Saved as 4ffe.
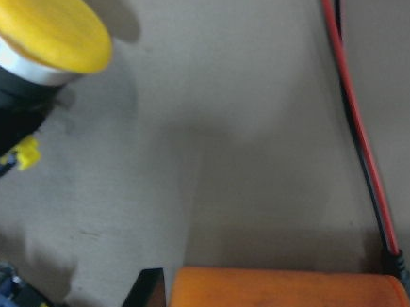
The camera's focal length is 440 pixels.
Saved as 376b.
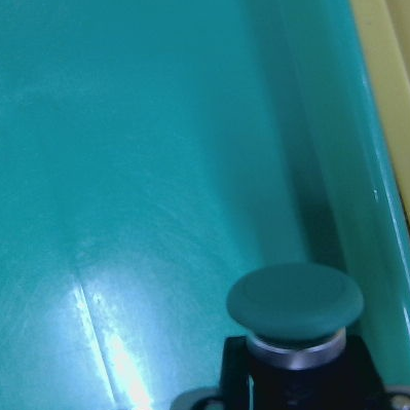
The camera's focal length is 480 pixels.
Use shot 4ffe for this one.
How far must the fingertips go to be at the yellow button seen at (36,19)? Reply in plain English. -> Around 119 millimetres, I'd say.
